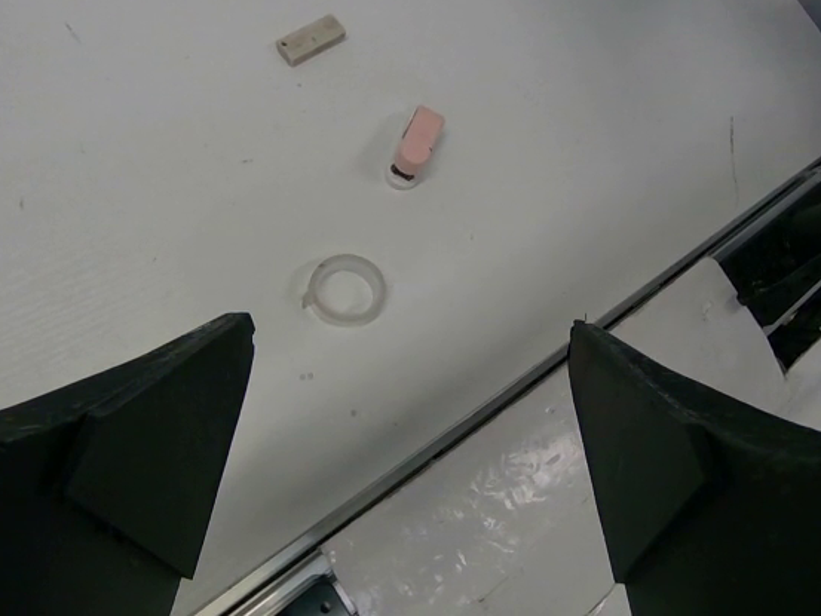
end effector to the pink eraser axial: 27 centimetres.
